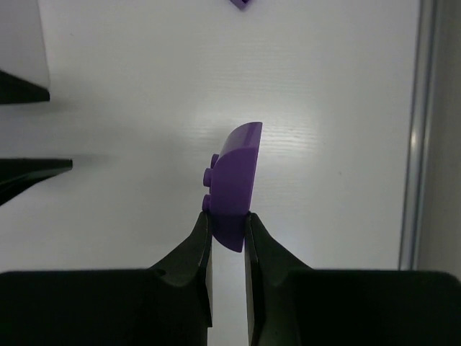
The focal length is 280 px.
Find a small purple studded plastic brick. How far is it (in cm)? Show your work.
Position in the image: (229, 178)
Opposite edges: (203, 180), (252, 187)
Apparent size = √((252 - 203)² + (187 - 180)²) = 49 px
Real size ≈ 2.5 cm
Depth = focal length · real size / apparent size = 280 · 2.5 / 49 = 14.3 cm
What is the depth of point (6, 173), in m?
0.170
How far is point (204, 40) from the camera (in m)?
0.308
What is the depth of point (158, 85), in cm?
31.3
